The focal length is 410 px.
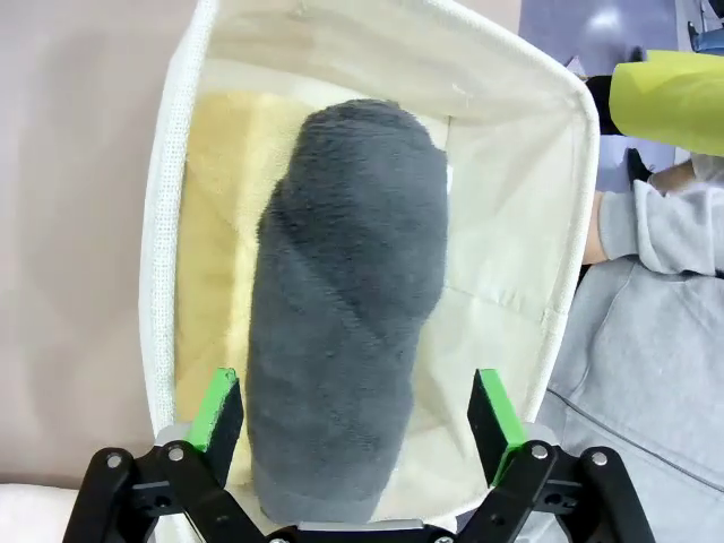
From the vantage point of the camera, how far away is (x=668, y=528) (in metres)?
0.303

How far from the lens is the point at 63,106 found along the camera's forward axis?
19.0 centimetres

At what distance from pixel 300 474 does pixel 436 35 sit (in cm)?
22.0

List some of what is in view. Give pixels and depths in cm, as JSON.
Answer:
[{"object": "basket", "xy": [161, 227], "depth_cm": 12.2}]

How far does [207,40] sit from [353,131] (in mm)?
64

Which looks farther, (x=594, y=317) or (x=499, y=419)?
(x=594, y=317)

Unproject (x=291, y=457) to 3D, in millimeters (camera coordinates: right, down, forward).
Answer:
(-32, 81, 173)

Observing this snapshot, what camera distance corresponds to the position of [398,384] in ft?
0.558

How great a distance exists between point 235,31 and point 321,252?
14.1cm

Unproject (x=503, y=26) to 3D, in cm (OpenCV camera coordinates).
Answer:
(13.4, -24.1, 32.3)

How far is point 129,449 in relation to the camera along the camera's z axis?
0.855 ft

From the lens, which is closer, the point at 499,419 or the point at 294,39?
the point at 499,419

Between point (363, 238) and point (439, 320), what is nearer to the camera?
point (363, 238)

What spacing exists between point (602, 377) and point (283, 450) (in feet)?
1.243

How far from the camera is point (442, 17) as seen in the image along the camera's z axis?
0.514ft

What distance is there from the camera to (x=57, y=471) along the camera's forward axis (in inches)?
9.20

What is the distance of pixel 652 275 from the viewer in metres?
0.379

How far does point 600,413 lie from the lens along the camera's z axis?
0.392 meters
